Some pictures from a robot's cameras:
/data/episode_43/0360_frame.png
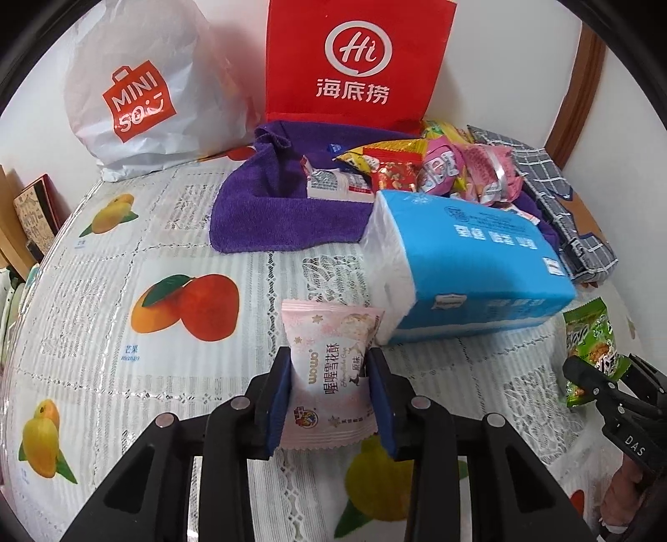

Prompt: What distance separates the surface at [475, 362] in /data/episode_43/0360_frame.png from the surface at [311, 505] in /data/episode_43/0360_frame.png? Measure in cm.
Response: about 13.4 cm

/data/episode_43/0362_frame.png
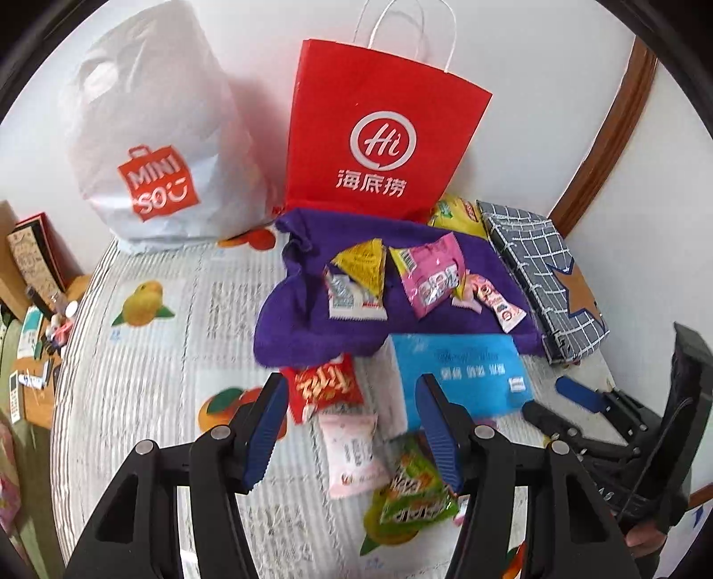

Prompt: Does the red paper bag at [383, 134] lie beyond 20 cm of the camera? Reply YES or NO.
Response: YES

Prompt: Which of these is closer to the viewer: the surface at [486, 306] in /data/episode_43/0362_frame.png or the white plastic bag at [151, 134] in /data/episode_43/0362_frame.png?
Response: the white plastic bag at [151, 134] in /data/episode_43/0362_frame.png

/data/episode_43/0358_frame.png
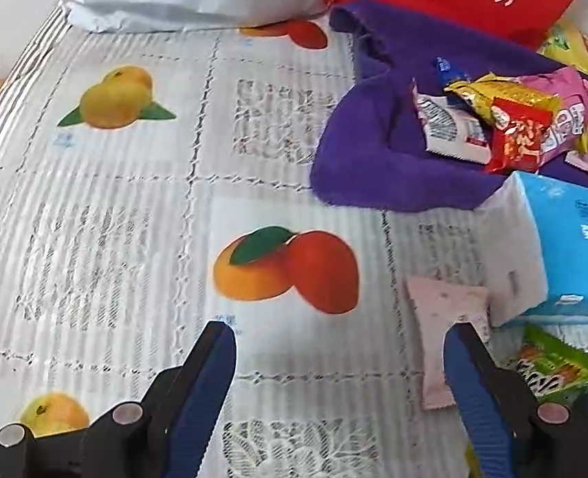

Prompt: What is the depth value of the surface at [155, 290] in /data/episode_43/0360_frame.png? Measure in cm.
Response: about 15.4 cm

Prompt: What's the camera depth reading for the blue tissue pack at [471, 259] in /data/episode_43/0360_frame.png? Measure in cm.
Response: about 12.1 cm

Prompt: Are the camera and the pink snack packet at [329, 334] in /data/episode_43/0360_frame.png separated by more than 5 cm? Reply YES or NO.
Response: YES

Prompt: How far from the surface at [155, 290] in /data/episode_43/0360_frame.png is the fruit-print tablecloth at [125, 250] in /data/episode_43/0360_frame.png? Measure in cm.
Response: about 6.9 cm

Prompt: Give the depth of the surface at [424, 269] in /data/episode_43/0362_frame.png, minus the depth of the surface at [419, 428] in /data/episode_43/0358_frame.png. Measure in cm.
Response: 12.3 cm

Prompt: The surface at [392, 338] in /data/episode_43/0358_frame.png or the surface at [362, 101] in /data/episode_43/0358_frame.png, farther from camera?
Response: the surface at [362, 101] in /data/episode_43/0358_frame.png

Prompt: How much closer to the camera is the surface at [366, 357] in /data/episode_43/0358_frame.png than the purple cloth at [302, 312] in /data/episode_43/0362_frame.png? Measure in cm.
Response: 5.6 cm

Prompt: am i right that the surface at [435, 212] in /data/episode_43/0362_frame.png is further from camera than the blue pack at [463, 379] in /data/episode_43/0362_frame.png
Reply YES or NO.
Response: YES

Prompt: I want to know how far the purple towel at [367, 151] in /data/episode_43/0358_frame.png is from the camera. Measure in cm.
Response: about 24.6 cm

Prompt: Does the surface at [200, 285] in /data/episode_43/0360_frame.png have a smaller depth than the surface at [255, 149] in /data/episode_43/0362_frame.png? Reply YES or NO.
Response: YES

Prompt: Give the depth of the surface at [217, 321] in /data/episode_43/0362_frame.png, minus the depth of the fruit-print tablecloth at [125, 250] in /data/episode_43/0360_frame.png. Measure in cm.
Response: 9.4 cm

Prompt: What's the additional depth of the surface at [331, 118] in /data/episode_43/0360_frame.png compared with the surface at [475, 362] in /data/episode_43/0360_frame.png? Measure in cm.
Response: about 14.2 cm

